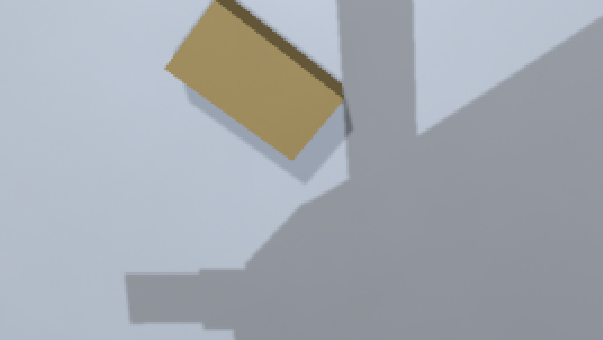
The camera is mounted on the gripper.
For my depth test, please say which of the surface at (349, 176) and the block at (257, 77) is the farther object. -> surface at (349, 176)
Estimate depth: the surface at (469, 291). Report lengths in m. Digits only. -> 0.228
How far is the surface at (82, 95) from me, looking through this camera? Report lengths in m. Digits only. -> 0.202
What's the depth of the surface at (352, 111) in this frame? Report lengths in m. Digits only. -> 0.203
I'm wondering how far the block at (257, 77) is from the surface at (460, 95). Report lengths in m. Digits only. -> 0.063
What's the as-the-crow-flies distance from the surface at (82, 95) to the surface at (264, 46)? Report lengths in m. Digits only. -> 0.062
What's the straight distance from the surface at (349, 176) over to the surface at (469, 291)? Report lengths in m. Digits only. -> 0.060
